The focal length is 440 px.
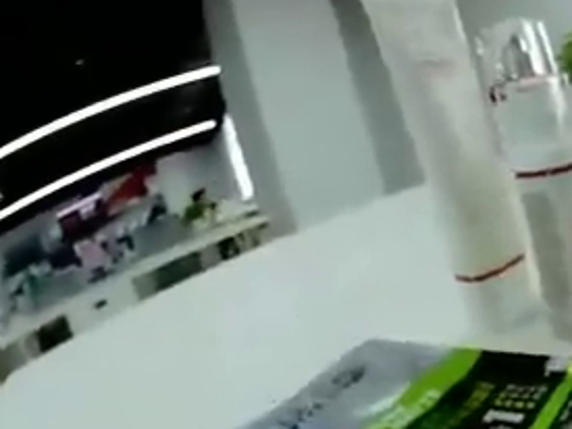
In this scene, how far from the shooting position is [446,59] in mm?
209

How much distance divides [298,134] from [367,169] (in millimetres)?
535

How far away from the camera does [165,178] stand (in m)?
5.094

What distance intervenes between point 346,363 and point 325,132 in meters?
2.709

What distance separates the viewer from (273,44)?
9.122 feet

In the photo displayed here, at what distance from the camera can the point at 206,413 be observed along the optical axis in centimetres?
24.9

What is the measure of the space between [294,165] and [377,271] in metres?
2.412

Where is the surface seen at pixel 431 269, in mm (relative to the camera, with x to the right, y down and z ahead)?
(125, 47, 362)

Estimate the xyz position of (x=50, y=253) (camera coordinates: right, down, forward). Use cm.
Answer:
(-277.0, 29.6, 458.6)

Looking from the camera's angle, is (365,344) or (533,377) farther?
(365,344)

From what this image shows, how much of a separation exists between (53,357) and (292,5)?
8.902ft

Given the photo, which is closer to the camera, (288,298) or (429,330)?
(429,330)

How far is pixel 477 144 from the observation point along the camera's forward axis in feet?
0.668

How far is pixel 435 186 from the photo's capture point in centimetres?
21.2

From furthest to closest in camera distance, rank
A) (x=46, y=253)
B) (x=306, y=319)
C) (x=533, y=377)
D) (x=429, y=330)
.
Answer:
(x=46, y=253) > (x=306, y=319) > (x=429, y=330) > (x=533, y=377)

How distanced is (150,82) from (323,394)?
15.866 feet

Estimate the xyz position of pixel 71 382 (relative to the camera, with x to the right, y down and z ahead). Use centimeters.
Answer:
(-27.5, 18.0, 46.7)

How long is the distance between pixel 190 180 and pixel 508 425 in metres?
5.199

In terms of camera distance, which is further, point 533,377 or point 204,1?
point 204,1

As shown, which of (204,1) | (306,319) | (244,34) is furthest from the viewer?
(204,1)

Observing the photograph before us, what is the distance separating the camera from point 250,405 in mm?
239

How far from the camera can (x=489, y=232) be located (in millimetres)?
204

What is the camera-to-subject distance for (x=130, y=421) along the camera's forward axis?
0.922ft
